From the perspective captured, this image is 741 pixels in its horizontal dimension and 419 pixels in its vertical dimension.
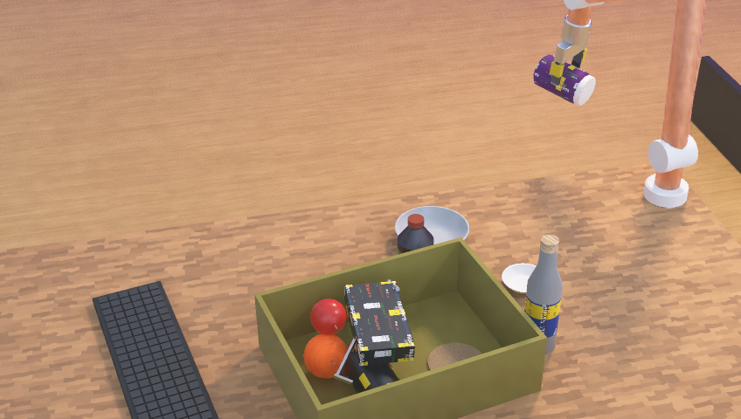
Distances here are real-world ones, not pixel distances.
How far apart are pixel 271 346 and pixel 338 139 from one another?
220.2 centimetres

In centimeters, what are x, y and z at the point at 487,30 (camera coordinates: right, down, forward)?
(51.6, -79.4, 468.8)

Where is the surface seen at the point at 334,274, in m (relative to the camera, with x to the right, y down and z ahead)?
(-0.064, 0.114, 1.862)

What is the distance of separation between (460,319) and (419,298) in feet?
0.294

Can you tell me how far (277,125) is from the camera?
4026 millimetres

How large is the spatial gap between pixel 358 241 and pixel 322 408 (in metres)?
0.594

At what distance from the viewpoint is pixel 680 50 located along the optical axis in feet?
6.758

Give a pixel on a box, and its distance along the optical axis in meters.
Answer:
(378, 323), 1.769 meters

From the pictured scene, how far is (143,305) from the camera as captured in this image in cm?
196.1

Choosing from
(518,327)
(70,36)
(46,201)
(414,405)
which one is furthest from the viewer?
(70,36)

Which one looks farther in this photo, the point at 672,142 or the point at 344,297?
the point at 672,142

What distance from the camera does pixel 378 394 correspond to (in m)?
1.630

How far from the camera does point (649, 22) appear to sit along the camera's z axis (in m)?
4.743

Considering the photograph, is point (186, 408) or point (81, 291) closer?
point (186, 408)

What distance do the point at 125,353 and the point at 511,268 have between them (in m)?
0.737

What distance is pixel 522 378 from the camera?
1.756 meters

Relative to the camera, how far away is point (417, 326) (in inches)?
75.79

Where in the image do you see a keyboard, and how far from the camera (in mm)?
[152,355], 1850 mm

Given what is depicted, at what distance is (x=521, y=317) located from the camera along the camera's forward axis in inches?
69.88
